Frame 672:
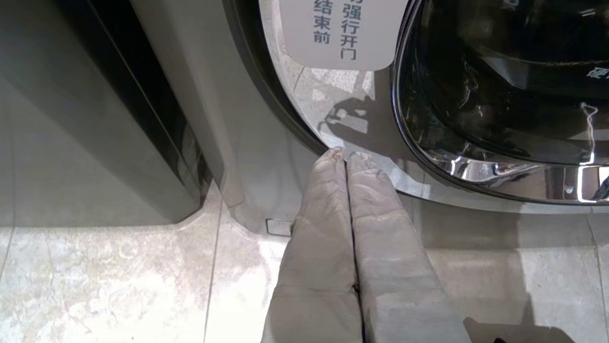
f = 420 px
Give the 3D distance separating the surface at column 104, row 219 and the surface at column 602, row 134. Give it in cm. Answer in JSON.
{"value_cm": 62.5}
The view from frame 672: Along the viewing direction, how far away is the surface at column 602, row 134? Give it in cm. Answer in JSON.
{"value_cm": 30.8}
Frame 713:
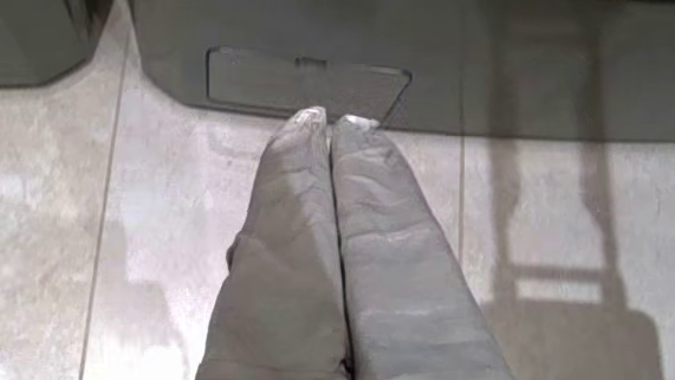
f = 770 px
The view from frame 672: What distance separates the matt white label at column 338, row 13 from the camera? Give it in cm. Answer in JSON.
{"value_cm": 17.7}
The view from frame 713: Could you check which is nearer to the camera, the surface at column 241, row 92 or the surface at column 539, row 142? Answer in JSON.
{"value": "surface at column 241, row 92"}
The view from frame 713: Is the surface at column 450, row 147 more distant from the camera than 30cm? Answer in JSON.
{"value": true}
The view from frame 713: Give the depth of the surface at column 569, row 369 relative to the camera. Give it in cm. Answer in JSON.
{"value_cm": 73.3}
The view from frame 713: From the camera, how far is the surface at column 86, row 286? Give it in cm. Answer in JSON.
{"value_cm": 68.6}
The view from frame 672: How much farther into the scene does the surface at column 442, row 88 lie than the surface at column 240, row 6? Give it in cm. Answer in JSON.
{"value_cm": 7.7}
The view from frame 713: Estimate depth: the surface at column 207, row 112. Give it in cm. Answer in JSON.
{"value_cm": 75.1}
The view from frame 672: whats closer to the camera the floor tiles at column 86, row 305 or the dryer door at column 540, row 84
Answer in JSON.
{"value": "dryer door"}
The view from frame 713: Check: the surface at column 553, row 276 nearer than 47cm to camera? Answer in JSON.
{"value": false}
